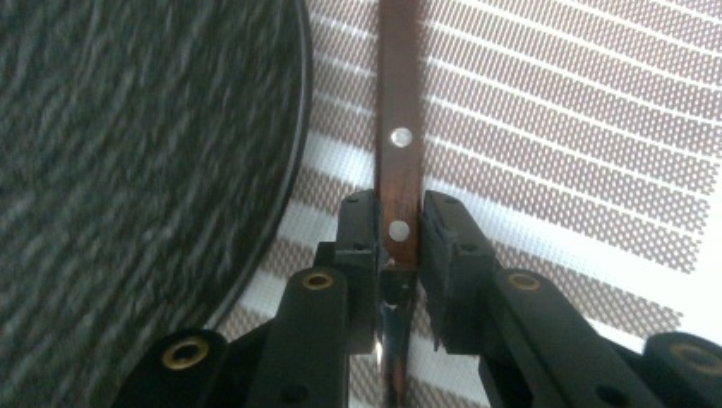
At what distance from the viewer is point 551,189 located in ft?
0.377

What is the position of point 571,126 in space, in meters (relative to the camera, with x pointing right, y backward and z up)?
(0.068, -0.119, 0.025)

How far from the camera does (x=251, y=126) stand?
9.7 centimetres

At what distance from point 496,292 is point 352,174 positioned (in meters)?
0.060

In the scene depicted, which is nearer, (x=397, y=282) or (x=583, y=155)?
(x=397, y=282)

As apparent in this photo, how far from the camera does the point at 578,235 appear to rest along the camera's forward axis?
11.2 cm

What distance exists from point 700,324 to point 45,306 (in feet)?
0.597

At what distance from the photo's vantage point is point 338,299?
2.52 inches

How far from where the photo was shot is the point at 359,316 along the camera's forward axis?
0.246ft

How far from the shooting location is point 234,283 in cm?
8.7

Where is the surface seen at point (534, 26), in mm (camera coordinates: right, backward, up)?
(59, -125, 60)

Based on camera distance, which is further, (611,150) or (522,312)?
(611,150)

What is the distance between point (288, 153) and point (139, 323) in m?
0.055

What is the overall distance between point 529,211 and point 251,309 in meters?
0.088

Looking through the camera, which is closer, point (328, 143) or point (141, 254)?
point (141, 254)

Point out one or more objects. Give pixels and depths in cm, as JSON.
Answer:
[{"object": "utensil", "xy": [398, 144], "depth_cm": 8.8}]

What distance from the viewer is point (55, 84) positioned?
0.108 metres

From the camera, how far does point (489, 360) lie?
0.230 feet
